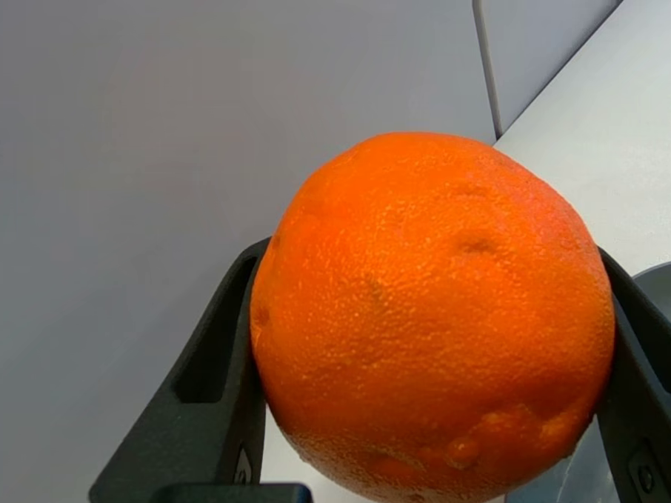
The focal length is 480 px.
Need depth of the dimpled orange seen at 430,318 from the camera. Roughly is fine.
About 7 cm from the camera.
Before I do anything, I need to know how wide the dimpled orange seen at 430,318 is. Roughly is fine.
I'd say 6 cm.
